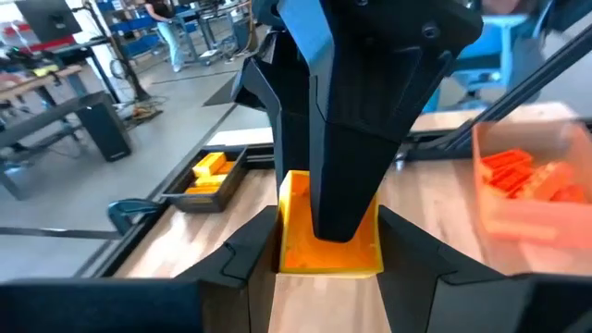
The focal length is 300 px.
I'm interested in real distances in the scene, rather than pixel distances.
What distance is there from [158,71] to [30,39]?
9.085 feet

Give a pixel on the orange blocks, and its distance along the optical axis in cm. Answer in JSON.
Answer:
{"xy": [527, 176], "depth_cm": 41.2}

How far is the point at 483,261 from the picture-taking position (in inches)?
13.75

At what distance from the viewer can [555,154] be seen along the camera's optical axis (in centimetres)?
44.8

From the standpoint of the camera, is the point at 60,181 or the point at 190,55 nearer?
the point at 60,181

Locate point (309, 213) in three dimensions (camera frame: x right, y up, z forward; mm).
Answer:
(4, -14, 96)

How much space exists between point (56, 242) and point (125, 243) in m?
2.286

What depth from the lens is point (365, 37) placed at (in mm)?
92

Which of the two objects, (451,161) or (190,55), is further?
(190,55)

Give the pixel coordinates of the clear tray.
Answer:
[527,222]

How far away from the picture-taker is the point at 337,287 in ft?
1.182

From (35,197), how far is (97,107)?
3.434 ft

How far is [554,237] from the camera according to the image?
0.337 m

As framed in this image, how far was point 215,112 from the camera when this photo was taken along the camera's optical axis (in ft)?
12.713

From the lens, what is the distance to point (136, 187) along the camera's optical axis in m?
2.662

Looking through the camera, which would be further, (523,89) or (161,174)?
(161,174)

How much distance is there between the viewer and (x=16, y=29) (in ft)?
9.974

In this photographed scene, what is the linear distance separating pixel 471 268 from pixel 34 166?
4.637 metres

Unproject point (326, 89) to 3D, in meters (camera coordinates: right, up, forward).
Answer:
(0.008, 0.023, 0.084)
